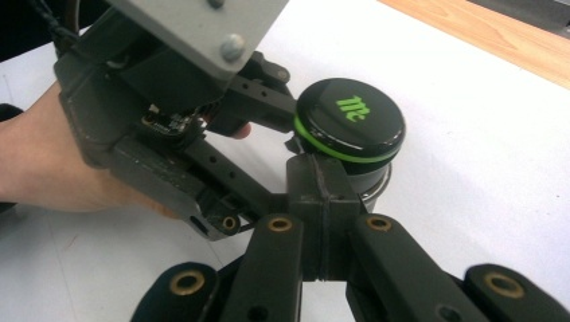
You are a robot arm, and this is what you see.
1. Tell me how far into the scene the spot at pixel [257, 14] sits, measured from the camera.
62 mm
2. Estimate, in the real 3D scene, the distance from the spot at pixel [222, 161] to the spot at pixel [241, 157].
137 mm
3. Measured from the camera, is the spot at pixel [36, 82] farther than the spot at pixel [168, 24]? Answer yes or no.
yes
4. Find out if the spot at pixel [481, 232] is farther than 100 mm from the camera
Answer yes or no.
yes
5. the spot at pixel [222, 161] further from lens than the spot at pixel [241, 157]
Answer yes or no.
no
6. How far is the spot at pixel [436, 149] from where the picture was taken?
220 mm
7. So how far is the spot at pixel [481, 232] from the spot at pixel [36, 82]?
437 mm
